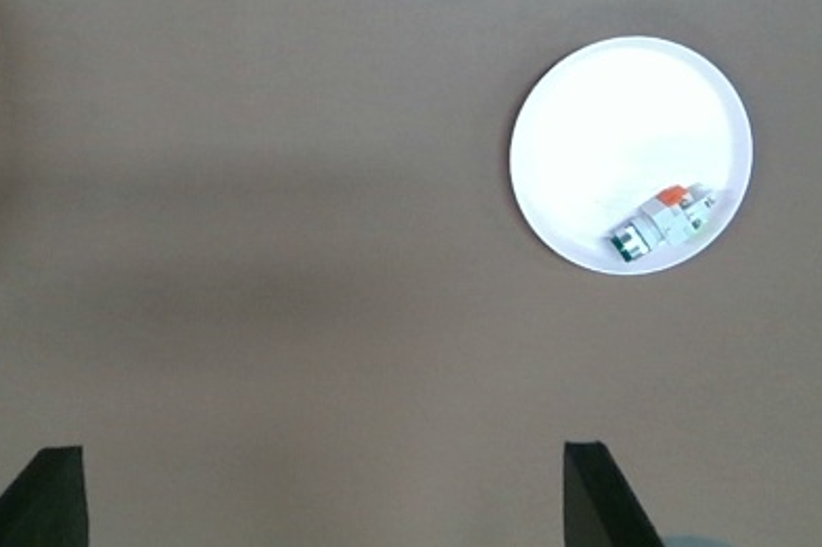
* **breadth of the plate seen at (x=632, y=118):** 7 inches
